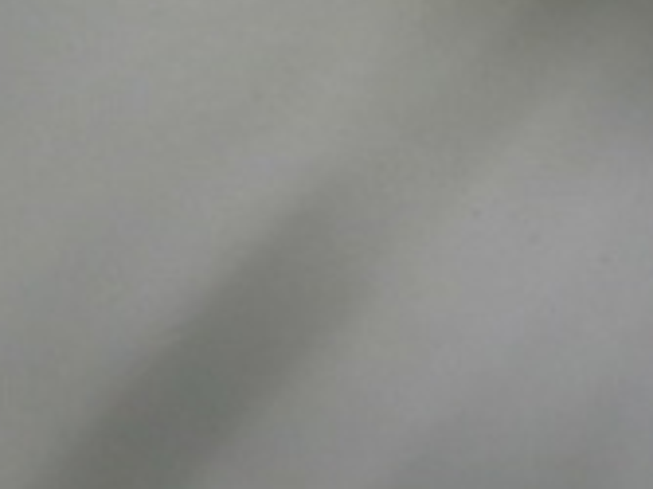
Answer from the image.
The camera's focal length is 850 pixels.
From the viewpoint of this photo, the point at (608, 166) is 18 cm away.
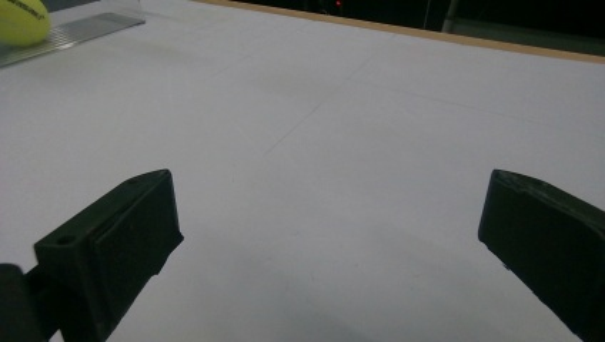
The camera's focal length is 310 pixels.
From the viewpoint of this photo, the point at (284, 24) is 42 cm away.
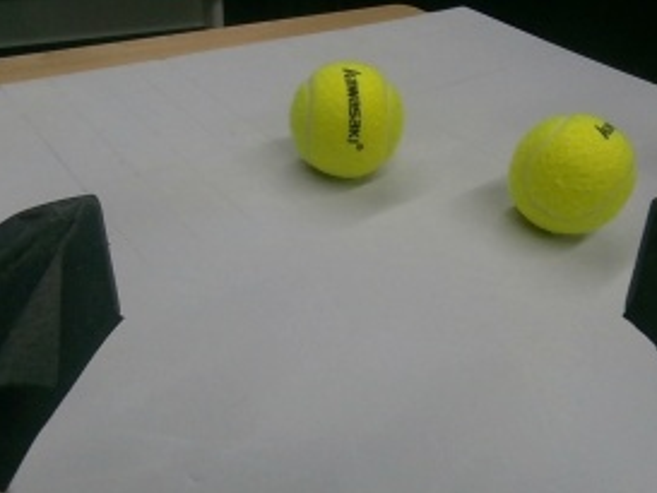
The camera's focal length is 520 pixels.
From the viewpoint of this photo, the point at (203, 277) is 25 cm away.
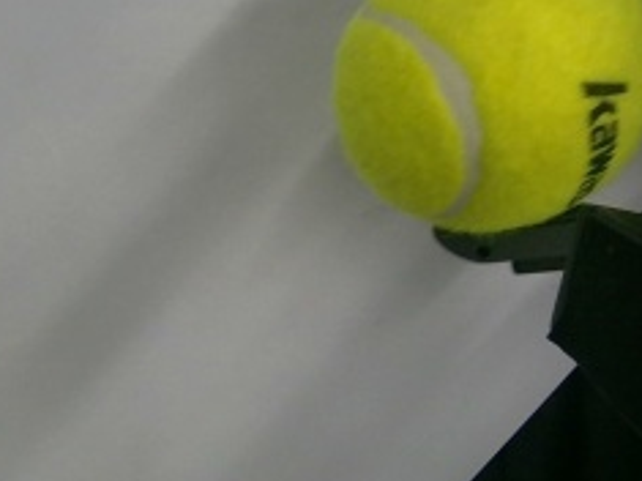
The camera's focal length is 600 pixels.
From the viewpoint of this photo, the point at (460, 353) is 22 cm away.
